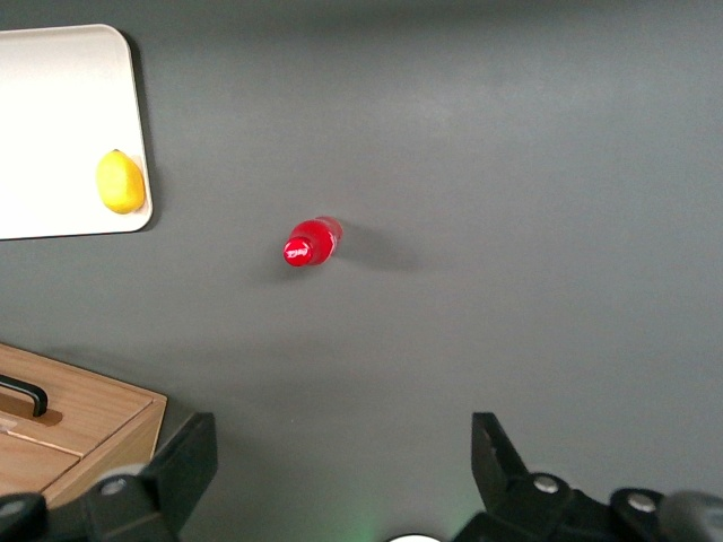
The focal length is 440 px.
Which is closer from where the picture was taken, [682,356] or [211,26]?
[211,26]

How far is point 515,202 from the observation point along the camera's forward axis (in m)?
0.596

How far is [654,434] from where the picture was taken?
25.67 inches

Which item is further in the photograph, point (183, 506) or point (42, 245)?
point (42, 245)

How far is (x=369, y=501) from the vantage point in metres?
0.685

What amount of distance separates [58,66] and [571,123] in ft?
2.266

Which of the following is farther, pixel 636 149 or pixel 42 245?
pixel 42 245

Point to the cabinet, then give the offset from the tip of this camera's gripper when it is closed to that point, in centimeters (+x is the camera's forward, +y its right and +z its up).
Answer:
(79, 424), offset (38.4, -35.0, -13.8)

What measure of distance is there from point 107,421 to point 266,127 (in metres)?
0.439

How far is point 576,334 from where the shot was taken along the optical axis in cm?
62.7

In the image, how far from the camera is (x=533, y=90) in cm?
57.0

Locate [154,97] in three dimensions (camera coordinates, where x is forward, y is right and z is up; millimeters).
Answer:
(584, -287, 235)

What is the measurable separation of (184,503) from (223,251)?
20.96 inches

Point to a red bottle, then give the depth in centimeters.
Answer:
(307, 244), 42.7 centimeters

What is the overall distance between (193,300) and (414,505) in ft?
1.528

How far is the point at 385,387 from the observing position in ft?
2.132

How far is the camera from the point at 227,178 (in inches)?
23.66

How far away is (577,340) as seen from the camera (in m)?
0.629

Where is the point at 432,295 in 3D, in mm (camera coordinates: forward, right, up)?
(622, 93, -34)
